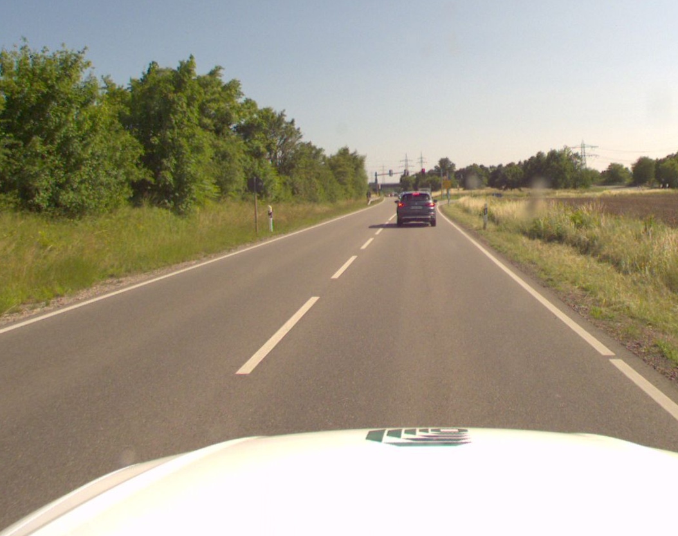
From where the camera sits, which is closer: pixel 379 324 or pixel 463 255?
pixel 379 324

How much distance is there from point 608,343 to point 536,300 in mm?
2574

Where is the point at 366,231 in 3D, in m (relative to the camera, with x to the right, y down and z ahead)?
(1.21, -1.46, 24.82)

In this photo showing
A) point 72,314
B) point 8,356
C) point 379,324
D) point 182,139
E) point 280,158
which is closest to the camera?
point 8,356

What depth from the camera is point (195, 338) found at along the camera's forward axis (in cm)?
706

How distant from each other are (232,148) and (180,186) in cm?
884

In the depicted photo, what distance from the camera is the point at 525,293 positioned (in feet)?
30.3

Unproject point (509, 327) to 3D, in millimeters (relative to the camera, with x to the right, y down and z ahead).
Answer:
(1947, 648, 6935)

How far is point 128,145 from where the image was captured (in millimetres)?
21157

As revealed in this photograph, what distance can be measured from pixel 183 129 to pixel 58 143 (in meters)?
7.01

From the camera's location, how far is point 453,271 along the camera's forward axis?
11880 mm

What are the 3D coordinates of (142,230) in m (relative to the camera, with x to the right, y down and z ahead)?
(-6.07, -1.25, 20.62)

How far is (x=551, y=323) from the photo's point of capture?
279 inches

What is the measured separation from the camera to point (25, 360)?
6.47 m

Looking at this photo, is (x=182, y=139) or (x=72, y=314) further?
(x=182, y=139)

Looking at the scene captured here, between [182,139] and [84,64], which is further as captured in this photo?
[182,139]

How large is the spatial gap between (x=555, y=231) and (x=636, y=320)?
40.8 feet

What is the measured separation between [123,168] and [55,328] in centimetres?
1450

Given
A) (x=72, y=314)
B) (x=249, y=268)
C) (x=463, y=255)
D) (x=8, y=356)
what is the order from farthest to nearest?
(x=463, y=255), (x=249, y=268), (x=72, y=314), (x=8, y=356)

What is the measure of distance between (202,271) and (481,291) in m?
6.09

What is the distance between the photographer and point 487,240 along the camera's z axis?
63.0ft

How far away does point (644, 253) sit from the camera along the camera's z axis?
38.7ft

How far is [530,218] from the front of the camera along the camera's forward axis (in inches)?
874
